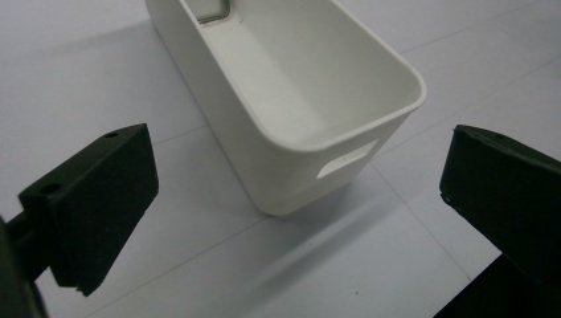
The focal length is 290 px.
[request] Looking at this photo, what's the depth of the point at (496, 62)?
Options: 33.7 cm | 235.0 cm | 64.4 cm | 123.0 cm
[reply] 33.7 cm
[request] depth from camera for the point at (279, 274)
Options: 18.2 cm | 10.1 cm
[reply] 18.2 cm
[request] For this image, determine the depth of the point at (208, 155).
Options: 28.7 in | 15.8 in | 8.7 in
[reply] 8.7 in
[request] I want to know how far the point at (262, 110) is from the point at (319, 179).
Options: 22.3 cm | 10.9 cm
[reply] 10.9 cm
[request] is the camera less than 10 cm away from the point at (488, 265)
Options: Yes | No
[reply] No
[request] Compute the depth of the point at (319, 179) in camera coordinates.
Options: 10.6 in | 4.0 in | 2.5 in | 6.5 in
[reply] 6.5 in
